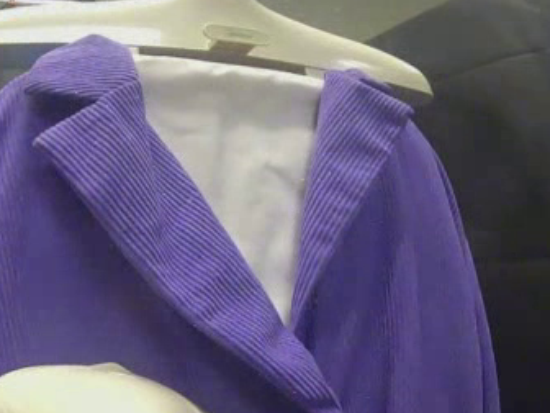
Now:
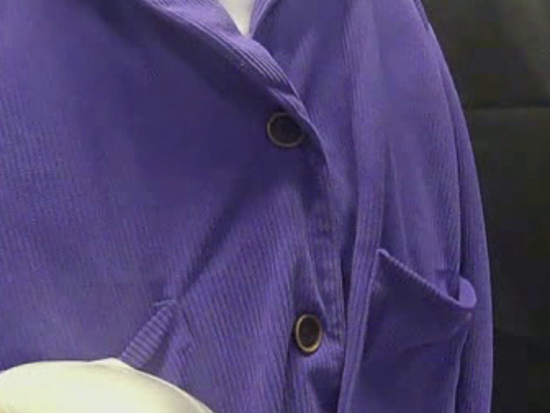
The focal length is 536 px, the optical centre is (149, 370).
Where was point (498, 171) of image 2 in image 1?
[514, 329]
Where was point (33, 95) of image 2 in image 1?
out of view
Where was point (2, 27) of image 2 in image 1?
[34, 342]
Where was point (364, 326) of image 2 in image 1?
out of view
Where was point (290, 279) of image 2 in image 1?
out of view
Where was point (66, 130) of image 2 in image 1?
out of view
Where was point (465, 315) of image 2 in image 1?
out of view
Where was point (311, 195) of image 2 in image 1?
out of view
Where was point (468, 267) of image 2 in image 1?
out of view
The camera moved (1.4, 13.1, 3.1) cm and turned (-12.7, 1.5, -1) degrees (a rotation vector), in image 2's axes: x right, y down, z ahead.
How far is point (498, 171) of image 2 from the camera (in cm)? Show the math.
Same point in image 1: (514, 329)
Lens distortion: too large to triangulate
Depth ≈ 62.5 cm
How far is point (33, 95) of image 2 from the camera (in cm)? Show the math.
Same point in image 1: out of view, so can't triangulate
Depth ≈ 23.1 cm
